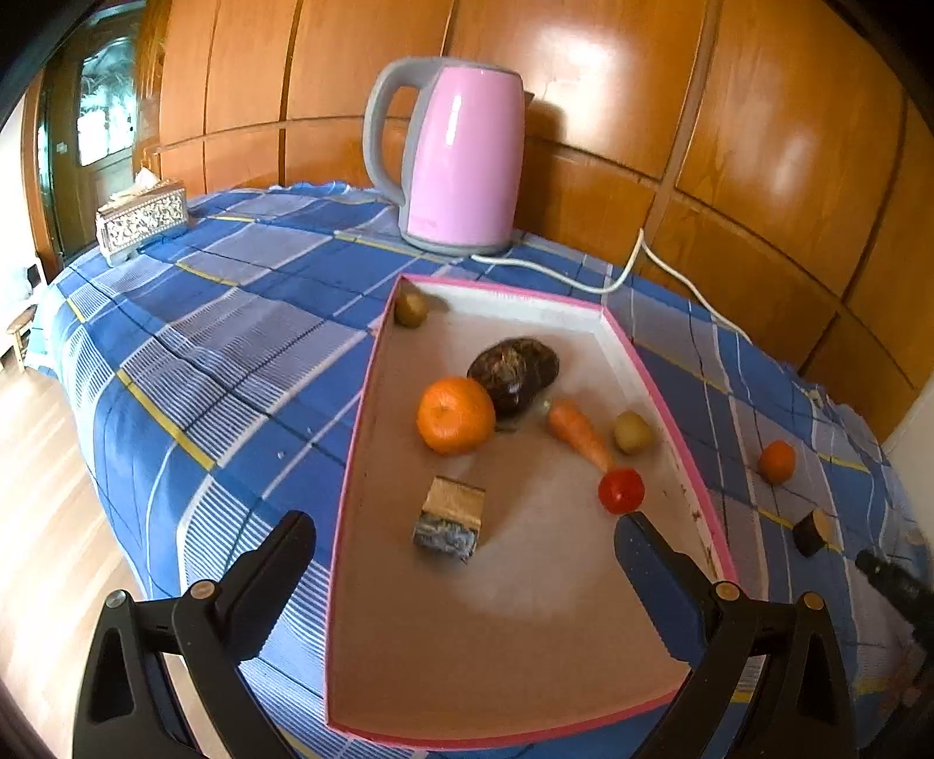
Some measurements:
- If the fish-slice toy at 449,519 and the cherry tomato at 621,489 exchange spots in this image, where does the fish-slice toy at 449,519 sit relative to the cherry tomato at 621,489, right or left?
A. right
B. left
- A
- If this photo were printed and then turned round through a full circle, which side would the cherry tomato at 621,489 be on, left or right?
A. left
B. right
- B
